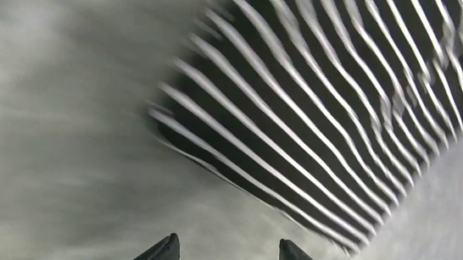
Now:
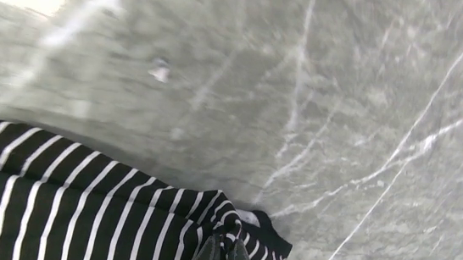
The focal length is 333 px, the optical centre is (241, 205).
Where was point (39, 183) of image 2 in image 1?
out of view
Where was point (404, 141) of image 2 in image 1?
out of view
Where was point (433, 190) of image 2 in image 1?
out of view
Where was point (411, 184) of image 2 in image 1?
out of view
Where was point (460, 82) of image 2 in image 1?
out of view
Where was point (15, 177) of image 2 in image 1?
out of view
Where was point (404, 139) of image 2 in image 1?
out of view
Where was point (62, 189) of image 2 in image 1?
out of view
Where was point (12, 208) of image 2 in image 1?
out of view
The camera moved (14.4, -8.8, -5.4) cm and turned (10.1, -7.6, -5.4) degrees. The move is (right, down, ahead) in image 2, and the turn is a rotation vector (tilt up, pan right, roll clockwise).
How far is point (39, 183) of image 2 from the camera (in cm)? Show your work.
In image 1: out of view, so can't triangulate
Depth by eye ≈ 17.4 cm
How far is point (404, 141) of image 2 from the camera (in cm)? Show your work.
In image 1: out of view, so can't triangulate
Depth by eye ≈ 27.6 cm
